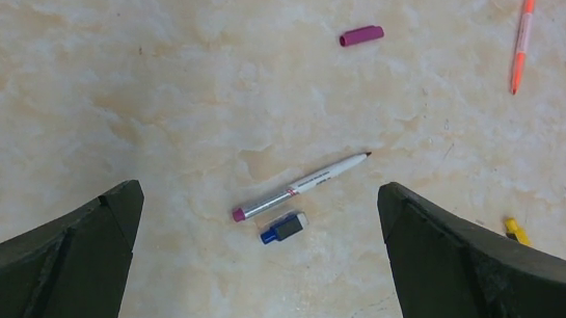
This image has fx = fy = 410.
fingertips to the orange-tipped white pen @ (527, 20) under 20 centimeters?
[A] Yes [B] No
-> [B] No
